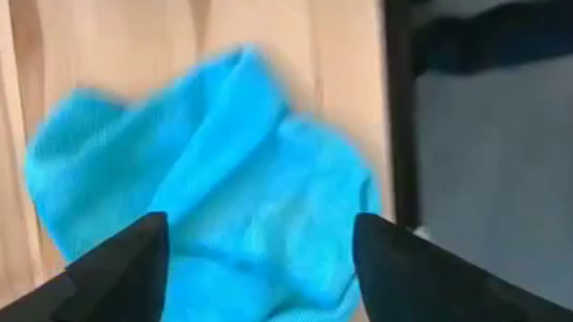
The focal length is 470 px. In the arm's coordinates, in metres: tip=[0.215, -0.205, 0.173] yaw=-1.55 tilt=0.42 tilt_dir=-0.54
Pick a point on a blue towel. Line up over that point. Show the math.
Blue towel: at (202, 153)
Where the gripper would land: (175, 189)
Offset right in the image ≈ 0.017 m
Offset up in the image ≈ 0.021 m
Image right, in the arm's axes = (cos(yaw), sin(yaw)) = (cos(-1.55), sin(-1.55)) = (0.021, -1.000)
Image up, in the arm's axes = (-sin(yaw), cos(yaw)) = (1.000, 0.021)
Move = offset right × image right + offset up × image up = 0.017 × (0.021, -1.000) + 0.021 × (1.000, 0.021) = (0.021, -0.017) m
Goal = tip + move = (0.215, -0.205) + (0.021, -0.017) = (0.236, -0.222) m
Length of the move = √(0.021² + (-0.017)²) = 0.027 m
Lined up before the move (within 0.02 m)? 0.027 ≥ 0.02, so no
